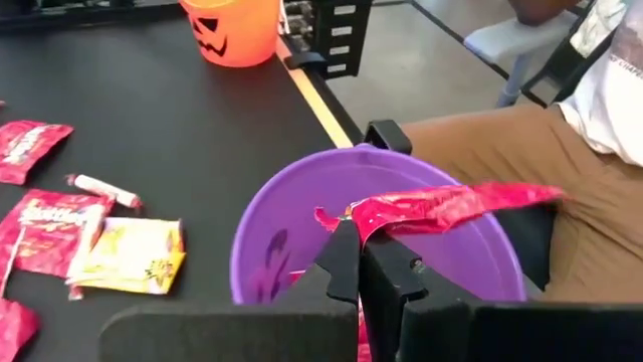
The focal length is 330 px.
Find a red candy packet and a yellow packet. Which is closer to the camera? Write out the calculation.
Red candy packet: pixel (30, 137), depth ≈ 33.3 cm
Yellow packet: pixel (137, 254), depth ≈ 25.5 cm
Depths: 25.5 < 33.3
Closer to the camera: yellow packet
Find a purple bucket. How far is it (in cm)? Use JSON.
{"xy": [345, 175], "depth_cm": 21.3}
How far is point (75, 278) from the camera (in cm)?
24.0
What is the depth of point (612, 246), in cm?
51.5
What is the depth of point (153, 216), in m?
0.294
